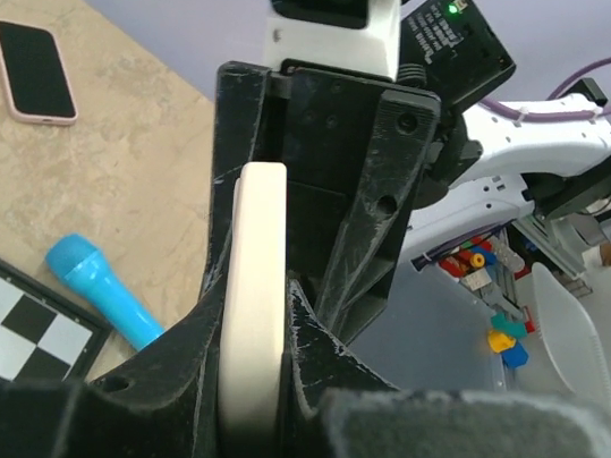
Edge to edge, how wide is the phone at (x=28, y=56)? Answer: around 7.5 cm
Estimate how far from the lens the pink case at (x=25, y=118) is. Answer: around 54.9 cm
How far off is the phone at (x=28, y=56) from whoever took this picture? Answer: around 59.3 cm
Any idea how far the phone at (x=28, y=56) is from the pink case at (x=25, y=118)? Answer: around 9.8 cm
